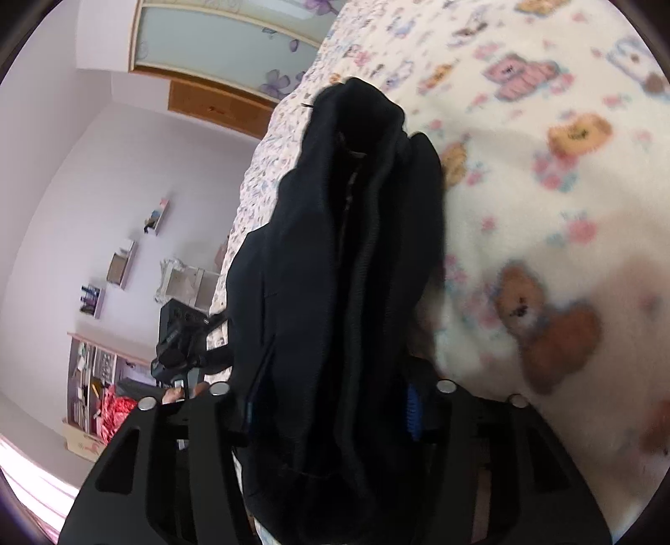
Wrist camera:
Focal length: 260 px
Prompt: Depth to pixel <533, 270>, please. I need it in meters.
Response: 0.057

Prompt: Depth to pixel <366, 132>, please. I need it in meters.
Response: 0.105

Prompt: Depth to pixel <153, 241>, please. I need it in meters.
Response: 2.199

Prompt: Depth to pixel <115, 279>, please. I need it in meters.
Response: 1.815

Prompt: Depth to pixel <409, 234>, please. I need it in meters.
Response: 0.091

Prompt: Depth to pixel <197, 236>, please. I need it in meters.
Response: 2.486

